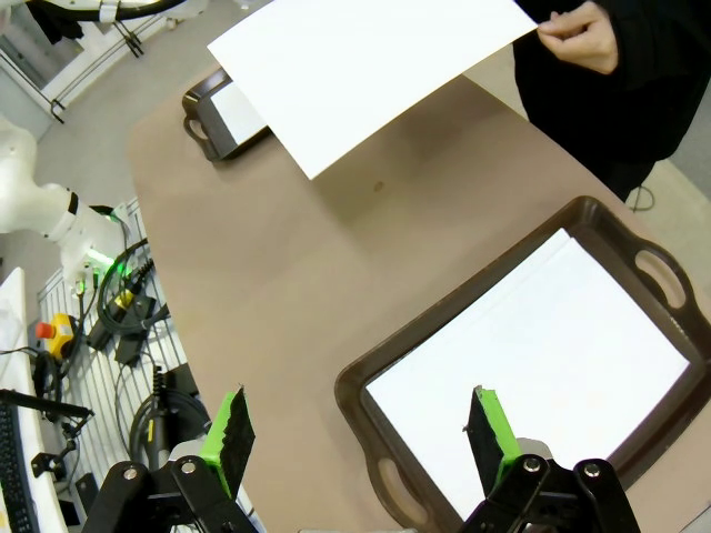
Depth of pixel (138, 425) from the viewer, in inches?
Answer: about 25.2 in
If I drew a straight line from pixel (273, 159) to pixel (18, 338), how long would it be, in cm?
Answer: about 80.6 cm
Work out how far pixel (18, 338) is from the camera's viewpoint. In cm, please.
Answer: about 77.6 cm
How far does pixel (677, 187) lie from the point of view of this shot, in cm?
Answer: about 114.0 cm
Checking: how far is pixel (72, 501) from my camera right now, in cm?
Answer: about 64.0 cm
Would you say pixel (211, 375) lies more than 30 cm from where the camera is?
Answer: yes
